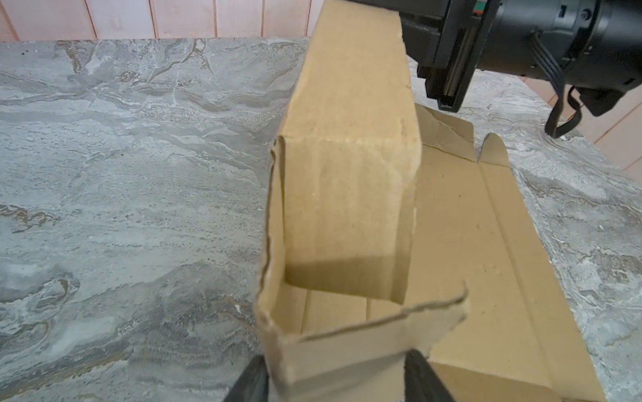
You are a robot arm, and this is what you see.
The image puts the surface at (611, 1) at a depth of 16.1 cm.
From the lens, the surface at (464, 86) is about 19.4 cm away.
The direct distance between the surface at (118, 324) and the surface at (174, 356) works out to 4.3 cm.
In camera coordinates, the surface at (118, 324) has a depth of 21.5 cm.
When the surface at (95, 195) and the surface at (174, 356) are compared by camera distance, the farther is the surface at (95, 195).
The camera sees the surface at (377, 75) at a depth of 12.4 cm.
